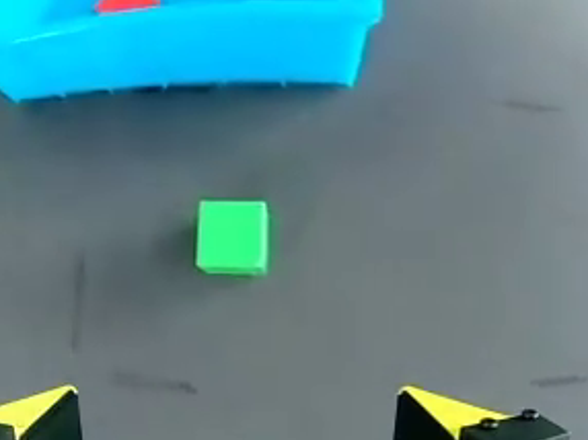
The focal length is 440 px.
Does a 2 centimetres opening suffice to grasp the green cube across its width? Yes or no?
No.

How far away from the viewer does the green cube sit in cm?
About 19.2 centimetres from the camera.

